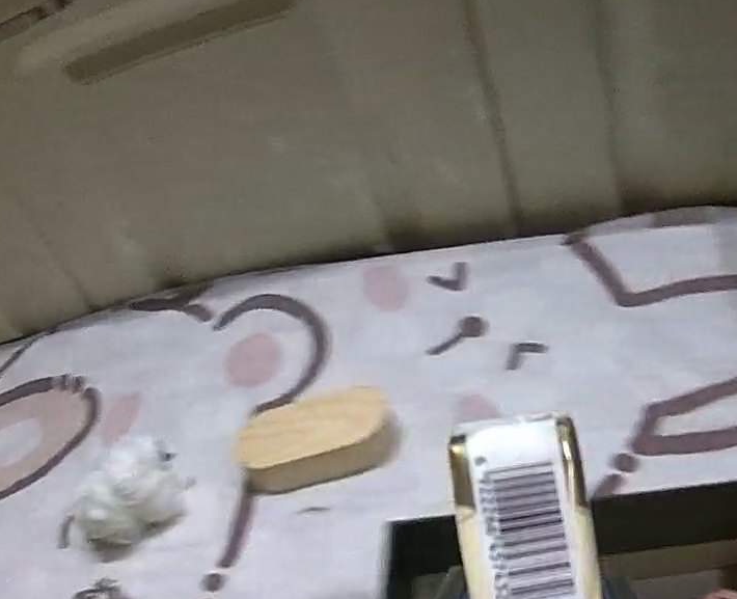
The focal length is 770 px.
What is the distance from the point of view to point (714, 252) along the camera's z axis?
1.472ft

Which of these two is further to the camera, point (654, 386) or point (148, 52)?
point (148, 52)

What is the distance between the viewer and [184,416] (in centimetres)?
49.5

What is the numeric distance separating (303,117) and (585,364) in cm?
23.0

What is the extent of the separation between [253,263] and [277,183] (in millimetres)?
75

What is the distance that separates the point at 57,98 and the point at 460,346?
1.029ft

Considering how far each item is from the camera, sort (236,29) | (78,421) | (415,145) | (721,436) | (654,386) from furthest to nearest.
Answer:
(78,421), (415,145), (236,29), (654,386), (721,436)

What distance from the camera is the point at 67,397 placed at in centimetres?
55.6

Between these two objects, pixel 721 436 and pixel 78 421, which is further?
pixel 78 421

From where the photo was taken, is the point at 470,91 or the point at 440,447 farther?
the point at 470,91

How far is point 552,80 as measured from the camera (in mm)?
438

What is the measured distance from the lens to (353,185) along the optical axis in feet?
1.67

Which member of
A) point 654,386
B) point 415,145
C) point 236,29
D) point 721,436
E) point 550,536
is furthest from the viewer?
point 415,145

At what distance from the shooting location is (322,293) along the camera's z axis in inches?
20.80

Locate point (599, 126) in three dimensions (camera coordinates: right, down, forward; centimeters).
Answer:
(13.9, -11.0, 45.5)

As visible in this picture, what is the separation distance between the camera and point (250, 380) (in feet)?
1.64

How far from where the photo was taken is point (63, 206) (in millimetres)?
541

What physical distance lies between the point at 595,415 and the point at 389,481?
116 millimetres

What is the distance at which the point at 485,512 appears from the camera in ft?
0.38

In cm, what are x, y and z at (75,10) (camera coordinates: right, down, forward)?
(-18.6, -17.8, 42.8)

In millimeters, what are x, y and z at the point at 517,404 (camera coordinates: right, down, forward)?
(82, 57, 416)

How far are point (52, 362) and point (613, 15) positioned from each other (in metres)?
0.48

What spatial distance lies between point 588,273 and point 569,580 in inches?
14.96
